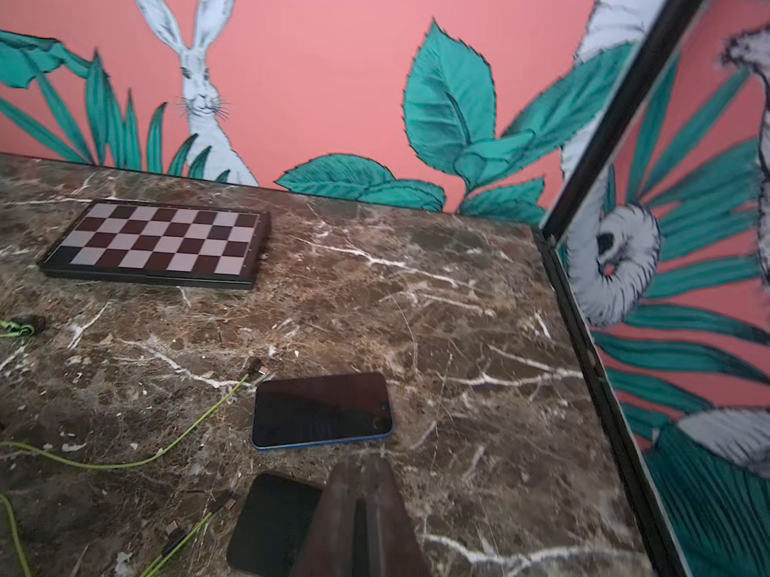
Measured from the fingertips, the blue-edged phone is 28.5 centimetres away.
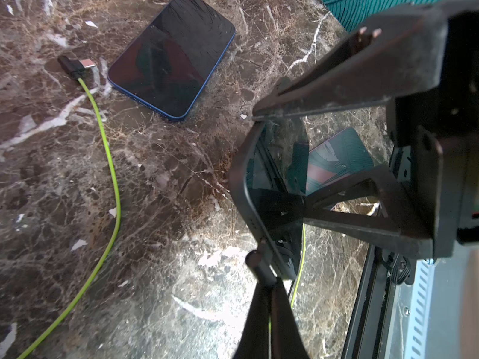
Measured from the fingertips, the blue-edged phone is 20.5 centimetres away.
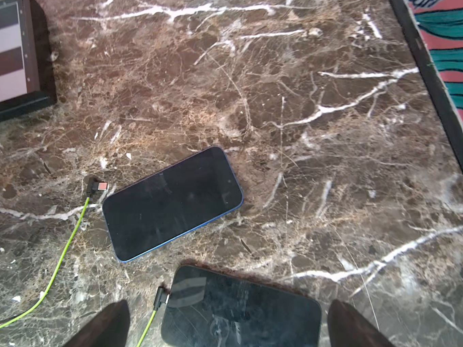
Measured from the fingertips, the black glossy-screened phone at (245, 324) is 14.8 centimetres away.
